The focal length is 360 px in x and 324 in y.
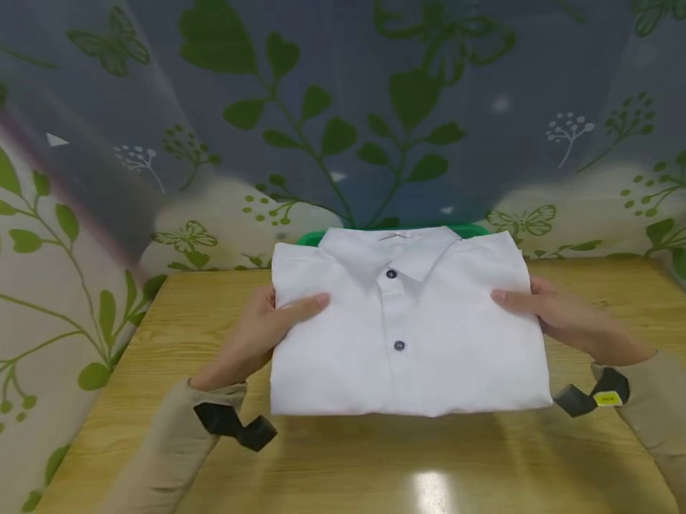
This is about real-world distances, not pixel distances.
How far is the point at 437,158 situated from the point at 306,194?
0.714 ft

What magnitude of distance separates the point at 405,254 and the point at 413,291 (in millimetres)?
49

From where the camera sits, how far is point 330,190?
1.967ft

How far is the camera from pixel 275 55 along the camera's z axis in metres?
0.427

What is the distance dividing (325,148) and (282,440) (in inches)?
17.75

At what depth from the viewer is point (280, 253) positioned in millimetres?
416

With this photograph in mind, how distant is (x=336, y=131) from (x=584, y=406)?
0.459 meters

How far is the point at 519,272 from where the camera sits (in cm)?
38.1

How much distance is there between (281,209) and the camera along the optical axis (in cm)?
62.4

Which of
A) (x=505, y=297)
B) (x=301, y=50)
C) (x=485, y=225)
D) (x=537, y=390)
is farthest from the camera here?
(x=485, y=225)

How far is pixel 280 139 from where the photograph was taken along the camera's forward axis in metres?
0.506

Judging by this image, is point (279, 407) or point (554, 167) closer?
point (279, 407)

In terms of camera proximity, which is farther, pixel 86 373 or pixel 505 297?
pixel 86 373

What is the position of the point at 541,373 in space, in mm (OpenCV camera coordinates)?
(195, 128, 337)

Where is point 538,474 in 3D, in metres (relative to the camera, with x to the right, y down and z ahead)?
(0.248, 0.308, 0.436)

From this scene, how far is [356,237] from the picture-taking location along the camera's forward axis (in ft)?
1.474

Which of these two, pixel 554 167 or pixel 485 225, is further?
pixel 485 225

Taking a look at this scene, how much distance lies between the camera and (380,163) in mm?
532

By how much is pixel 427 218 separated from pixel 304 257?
1.008 ft

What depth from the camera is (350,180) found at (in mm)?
572

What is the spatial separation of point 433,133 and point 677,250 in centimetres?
53.4

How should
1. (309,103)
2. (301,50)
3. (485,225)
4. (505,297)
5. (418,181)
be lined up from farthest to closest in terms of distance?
(485,225)
(418,181)
(309,103)
(301,50)
(505,297)

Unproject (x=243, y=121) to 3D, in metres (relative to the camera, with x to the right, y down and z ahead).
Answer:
(-0.128, -0.196, 0.484)
